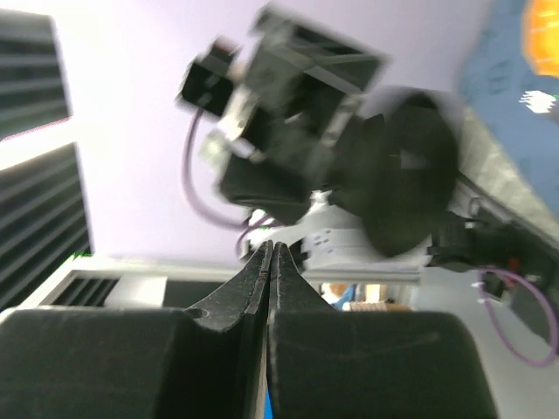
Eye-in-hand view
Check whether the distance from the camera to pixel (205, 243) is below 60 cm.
No.

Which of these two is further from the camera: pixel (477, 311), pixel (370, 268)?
Pixel (370, 268).

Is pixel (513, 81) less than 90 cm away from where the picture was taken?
Yes.

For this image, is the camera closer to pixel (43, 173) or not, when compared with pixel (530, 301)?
No.

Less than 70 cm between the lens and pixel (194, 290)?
No.

